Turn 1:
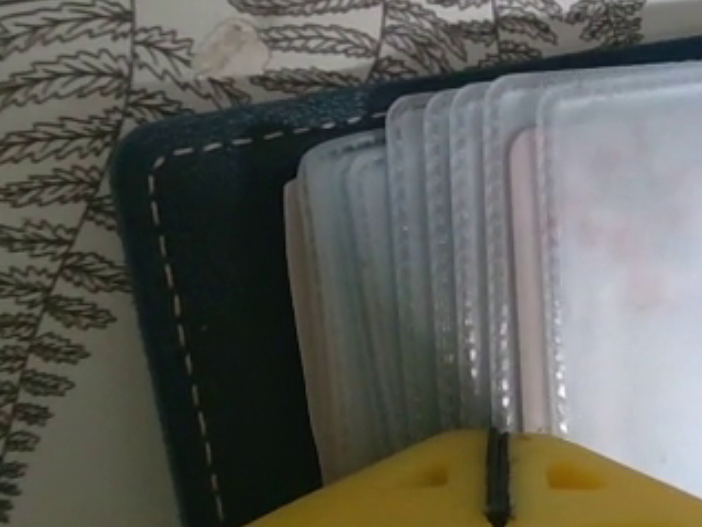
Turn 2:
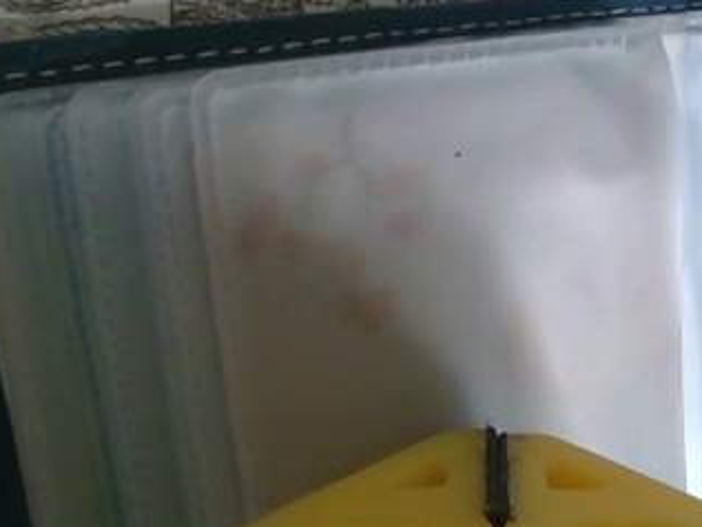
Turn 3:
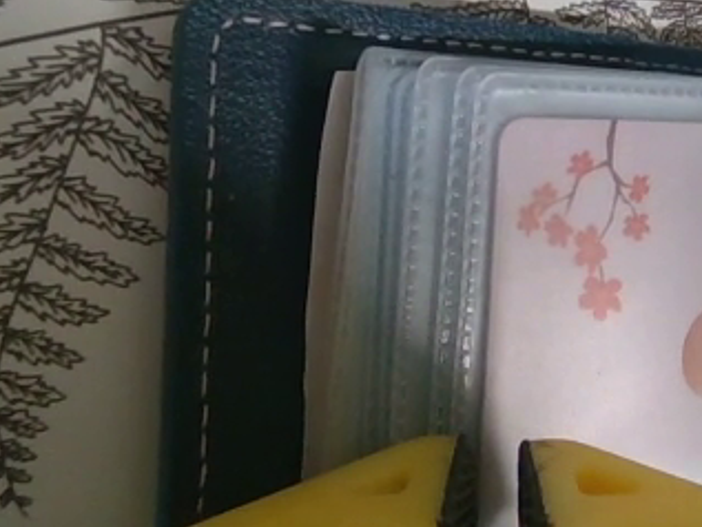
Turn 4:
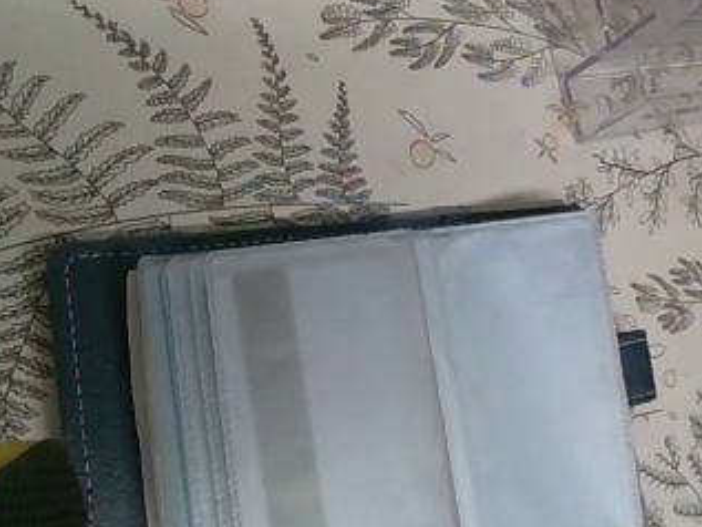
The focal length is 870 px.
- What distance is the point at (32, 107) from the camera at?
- 18.8 centimeters
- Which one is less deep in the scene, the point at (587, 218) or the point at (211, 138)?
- The point at (211, 138)
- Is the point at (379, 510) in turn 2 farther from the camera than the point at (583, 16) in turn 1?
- No
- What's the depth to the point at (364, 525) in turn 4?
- 20.2 centimeters
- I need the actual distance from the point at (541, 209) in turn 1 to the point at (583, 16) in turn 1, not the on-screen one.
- 2.9 centimeters
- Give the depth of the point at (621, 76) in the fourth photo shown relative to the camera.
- 29.3 centimeters
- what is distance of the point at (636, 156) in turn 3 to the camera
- 9.8 centimeters
